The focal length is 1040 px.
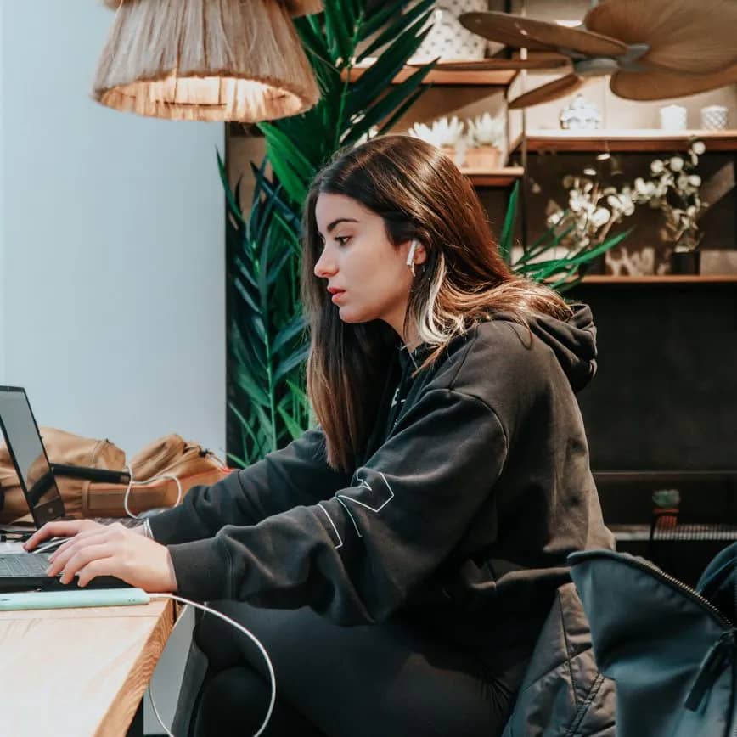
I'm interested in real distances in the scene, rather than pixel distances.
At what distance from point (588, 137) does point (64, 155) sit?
2.19 metres

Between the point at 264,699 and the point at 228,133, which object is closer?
the point at 264,699

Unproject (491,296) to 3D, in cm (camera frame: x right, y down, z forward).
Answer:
(17, -10, 145)

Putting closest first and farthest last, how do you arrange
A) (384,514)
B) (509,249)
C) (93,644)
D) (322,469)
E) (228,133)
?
(93,644), (384,514), (322,469), (509,249), (228,133)

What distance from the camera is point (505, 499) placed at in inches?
52.2

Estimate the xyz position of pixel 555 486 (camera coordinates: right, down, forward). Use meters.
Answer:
(0.24, 0.15, 1.33)

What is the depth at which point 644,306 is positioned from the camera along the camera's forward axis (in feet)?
16.0

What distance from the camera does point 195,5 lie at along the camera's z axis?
170 cm

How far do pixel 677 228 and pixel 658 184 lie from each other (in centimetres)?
22

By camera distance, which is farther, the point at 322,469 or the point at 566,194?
the point at 566,194

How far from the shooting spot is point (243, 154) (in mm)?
4102

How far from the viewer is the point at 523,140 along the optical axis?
4.28 m

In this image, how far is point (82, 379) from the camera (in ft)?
11.1

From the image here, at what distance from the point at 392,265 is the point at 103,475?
959 mm

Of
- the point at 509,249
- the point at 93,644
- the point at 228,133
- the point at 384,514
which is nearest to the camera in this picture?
the point at 93,644

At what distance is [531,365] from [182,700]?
0.71 m

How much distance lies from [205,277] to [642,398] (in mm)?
2327

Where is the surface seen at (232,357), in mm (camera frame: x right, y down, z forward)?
(-463, -36, 3529)

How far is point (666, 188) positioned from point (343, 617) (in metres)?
3.79

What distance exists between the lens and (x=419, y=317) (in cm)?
151

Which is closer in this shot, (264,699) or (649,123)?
(264,699)

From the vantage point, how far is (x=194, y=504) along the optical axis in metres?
1.68

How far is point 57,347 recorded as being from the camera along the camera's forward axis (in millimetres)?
3400
